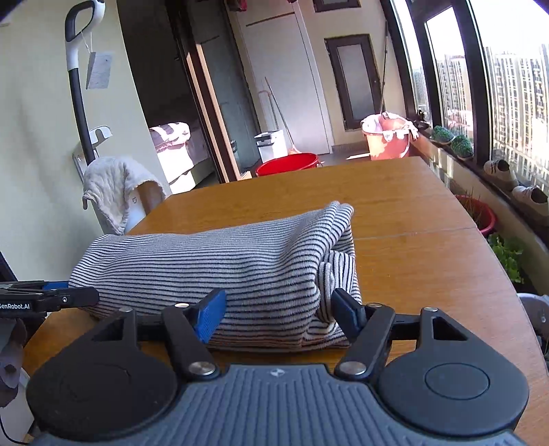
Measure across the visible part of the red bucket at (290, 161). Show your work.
Actual span ≈ 33.3 cm
Opposite edges: (257, 168), (318, 158)
Span in pixels = √((318 − 257)² + (168 − 158)²) = 62 px
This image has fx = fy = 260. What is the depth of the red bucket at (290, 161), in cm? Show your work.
Distance = focal length × actual span ÷ span in pixels = 260 × 33.3 ÷ 62 = 139.6 cm
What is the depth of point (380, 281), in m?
0.212
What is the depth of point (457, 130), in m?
1.276
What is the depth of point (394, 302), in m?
0.187
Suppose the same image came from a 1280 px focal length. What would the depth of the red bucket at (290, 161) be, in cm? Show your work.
Distance = focal length × actual span ÷ span in pixels = 1280 × 33.3 ÷ 62 = 687.5 cm
